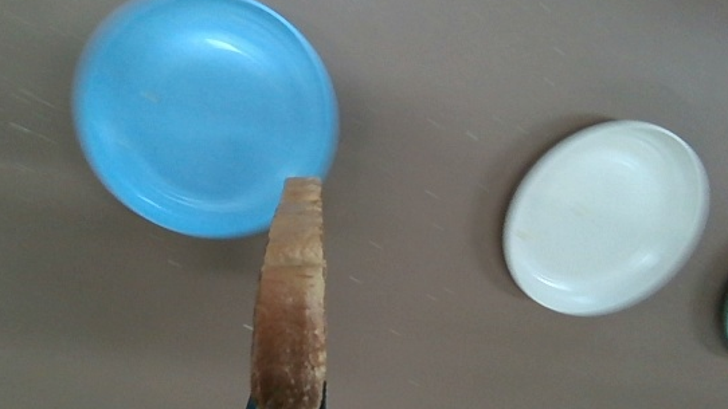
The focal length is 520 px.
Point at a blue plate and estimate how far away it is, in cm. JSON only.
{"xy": [204, 105], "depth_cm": 42.4}
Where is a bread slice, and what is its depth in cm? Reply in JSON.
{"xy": [288, 339], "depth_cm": 12.5}
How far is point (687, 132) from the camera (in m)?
0.492
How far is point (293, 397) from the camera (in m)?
0.125
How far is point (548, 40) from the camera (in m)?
0.443
